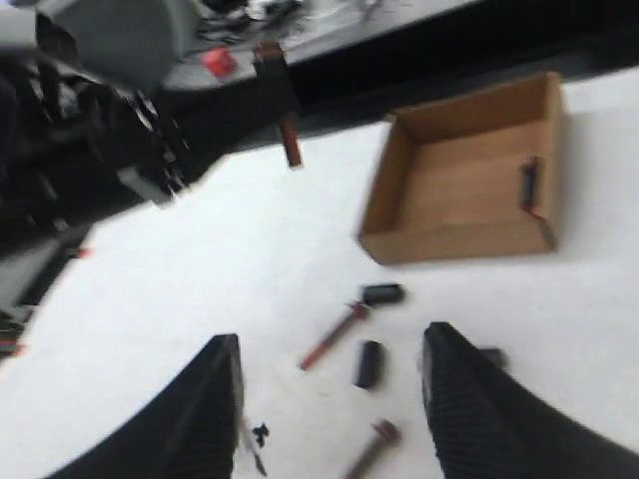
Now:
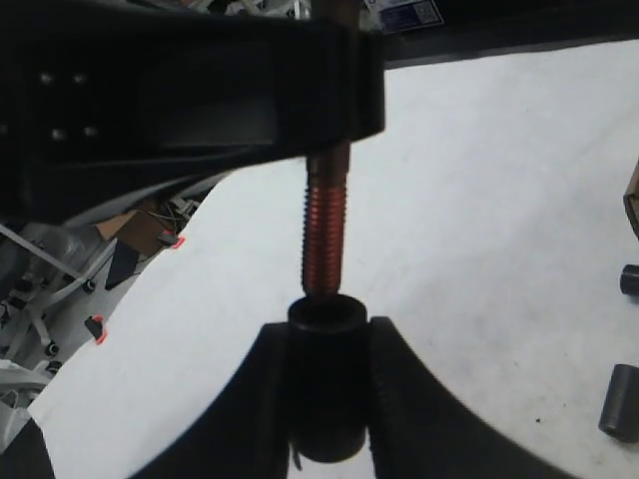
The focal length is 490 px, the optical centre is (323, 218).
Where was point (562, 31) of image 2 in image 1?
[326, 112]
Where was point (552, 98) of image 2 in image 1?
[325, 163]
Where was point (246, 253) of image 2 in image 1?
[111, 336]
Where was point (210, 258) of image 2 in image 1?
[77, 350]
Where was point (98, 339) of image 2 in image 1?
out of view
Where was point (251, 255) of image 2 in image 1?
[116, 337]
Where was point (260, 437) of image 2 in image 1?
on the gripper
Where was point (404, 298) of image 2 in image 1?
[248, 335]
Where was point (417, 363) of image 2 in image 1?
on the gripper
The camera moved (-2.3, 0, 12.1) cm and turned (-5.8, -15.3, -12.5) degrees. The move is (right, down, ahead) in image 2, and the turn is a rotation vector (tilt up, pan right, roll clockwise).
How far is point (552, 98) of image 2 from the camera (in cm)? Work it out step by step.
Same point in image 1: (325, 163)
Lens distortion: small
Corrected for the turn = (325, 163) rotated by (5.8, 15.3, 12.5) degrees = (478, 125)
Parallax in x = 478 - 552 = -74 px
Pixels from centre = 478 - 323 = 155 px
Depth = (focal length * move right - pixels from centre * move ahead) / parallax = (490 * (-2.3) - 155 * 12.1) / (-74) = (-1127 - 1875.5) / (-74) = -3002.5 / (-74) = 40.6 cm
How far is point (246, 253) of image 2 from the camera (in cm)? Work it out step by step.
Same point in image 1: (111, 336)
Lens distortion: small
Corrected for the turn = (111, 336) rotated by (5.8, 15.3, 12.5) degrees = (241, 247)
Parallax in y = 247 - 253 = -6 px, too small to triangulate
Estimated depth ~ 53.6 cm
